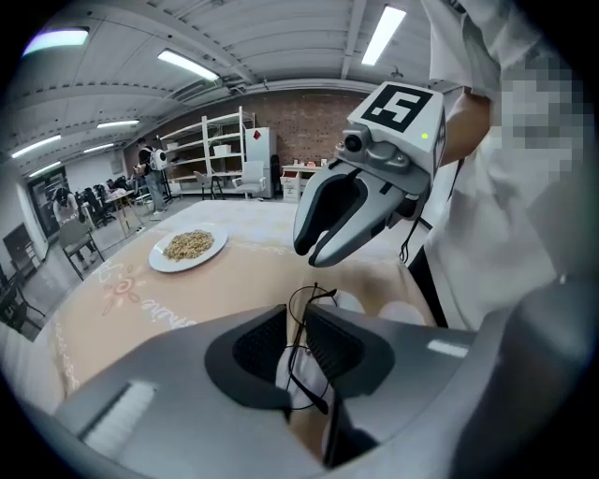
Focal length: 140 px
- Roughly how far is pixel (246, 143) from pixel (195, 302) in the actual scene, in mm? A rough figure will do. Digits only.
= 3335
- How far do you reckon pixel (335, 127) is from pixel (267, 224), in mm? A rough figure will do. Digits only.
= 3531
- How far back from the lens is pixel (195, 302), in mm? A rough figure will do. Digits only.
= 141
